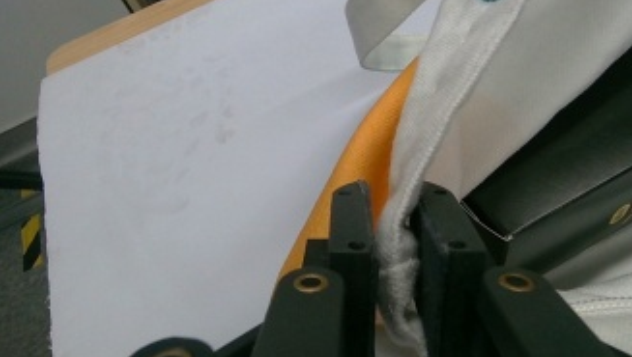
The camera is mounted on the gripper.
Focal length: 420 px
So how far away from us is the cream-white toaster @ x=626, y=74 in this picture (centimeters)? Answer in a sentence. The camera can't see the cream-white toaster from here.
The thick white hem @ x=399, y=255 is how far from the camera (centimeters)? Answer in a sentence. Looking through the camera, the thick white hem @ x=399, y=255 is about 9.0 cm away.
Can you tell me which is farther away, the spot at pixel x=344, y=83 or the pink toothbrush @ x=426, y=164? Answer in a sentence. I can't answer that: there isn't a pink toothbrush in the photo.
